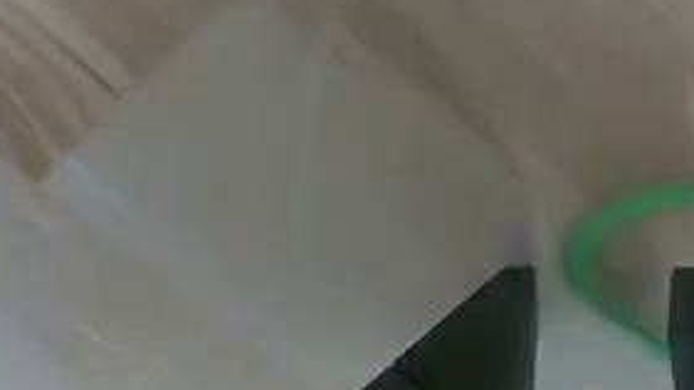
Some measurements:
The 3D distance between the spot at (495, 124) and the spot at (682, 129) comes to 25 millimetres.
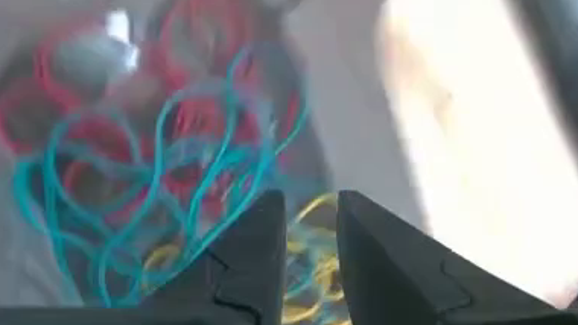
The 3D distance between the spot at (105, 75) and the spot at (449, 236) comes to 199 millimetres.
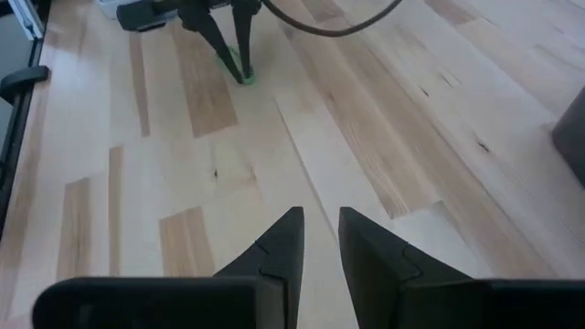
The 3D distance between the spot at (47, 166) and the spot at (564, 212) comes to 456 millimetres.
